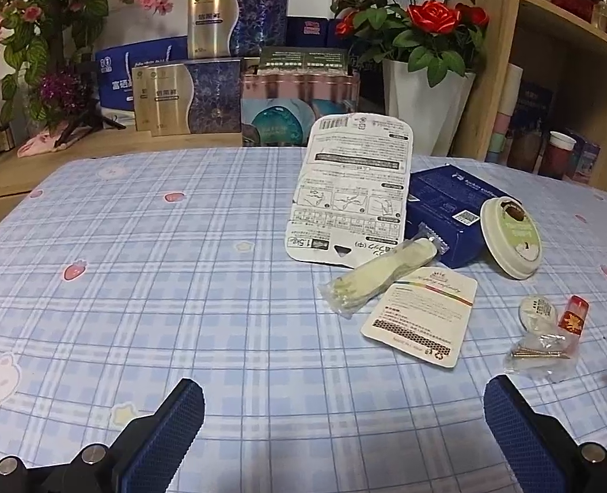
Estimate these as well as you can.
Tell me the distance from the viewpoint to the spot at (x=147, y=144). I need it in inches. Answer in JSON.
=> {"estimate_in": 27.3}
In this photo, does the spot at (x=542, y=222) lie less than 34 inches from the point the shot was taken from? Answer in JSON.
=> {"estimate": true}
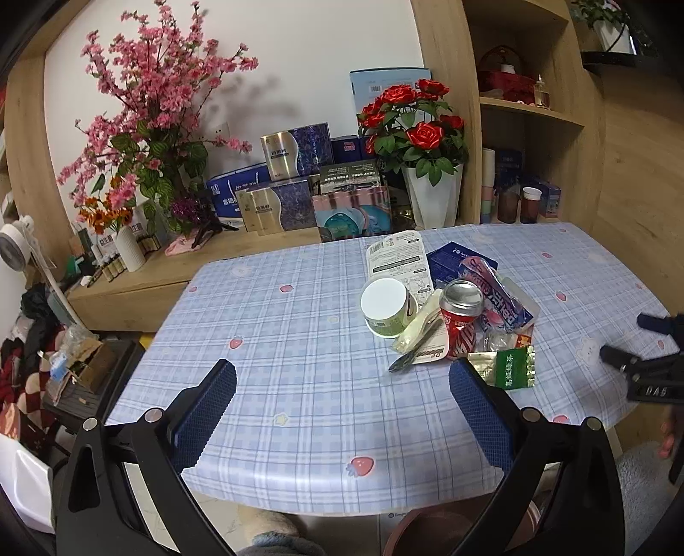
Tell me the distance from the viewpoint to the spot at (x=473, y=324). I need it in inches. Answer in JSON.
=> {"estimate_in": 13.4}
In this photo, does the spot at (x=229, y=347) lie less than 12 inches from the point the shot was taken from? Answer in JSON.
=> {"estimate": false}
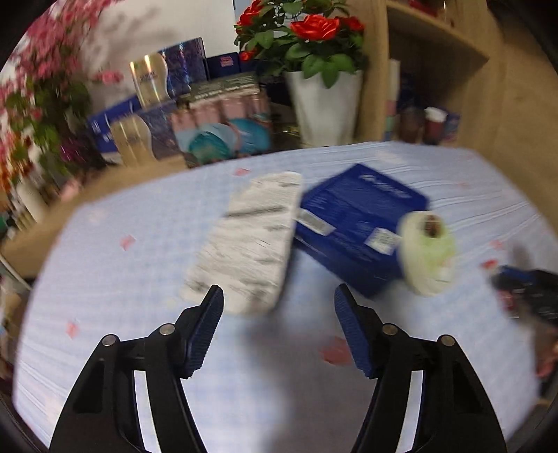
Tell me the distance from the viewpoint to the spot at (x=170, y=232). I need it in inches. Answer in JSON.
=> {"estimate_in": 10.7}
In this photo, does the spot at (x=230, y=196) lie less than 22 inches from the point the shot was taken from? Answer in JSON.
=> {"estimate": true}
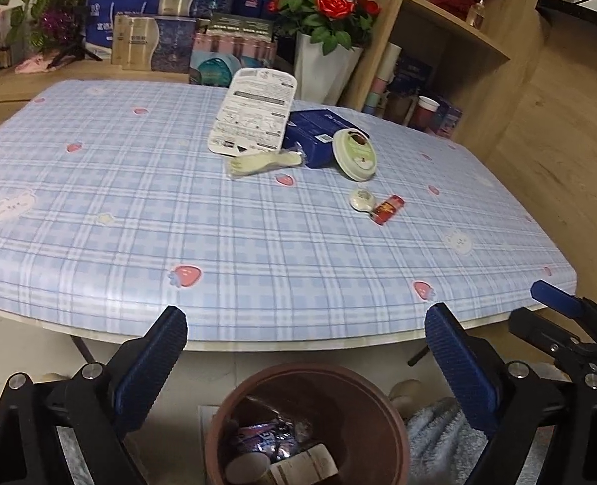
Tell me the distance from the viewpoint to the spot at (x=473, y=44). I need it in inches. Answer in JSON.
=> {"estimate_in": 29.8}
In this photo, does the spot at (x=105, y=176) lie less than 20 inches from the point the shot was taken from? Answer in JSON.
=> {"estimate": true}
